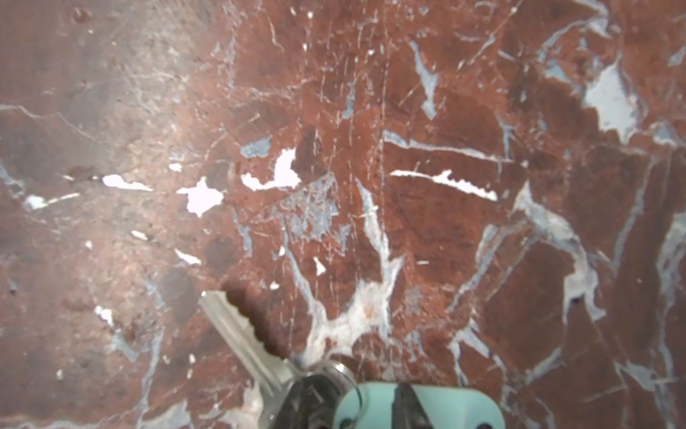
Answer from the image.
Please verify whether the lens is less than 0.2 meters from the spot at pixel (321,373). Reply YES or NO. YES.
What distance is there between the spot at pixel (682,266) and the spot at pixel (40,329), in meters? 0.188 meters.
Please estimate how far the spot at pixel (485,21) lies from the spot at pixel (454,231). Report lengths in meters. 0.060 meters.
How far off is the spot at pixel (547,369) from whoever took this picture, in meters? 0.106 meters.
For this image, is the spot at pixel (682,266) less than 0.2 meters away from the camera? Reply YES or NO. YES.
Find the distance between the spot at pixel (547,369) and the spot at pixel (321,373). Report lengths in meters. 0.066 meters.
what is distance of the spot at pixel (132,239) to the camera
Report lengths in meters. 0.103 meters.
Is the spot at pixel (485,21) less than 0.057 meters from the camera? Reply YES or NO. NO.
